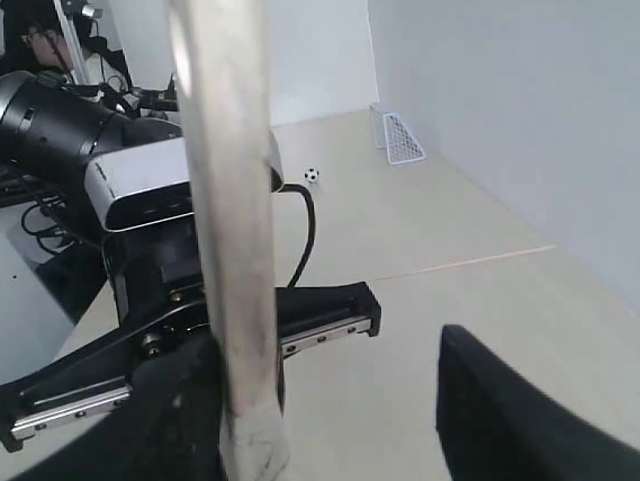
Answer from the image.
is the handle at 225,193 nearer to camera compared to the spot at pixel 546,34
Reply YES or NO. YES
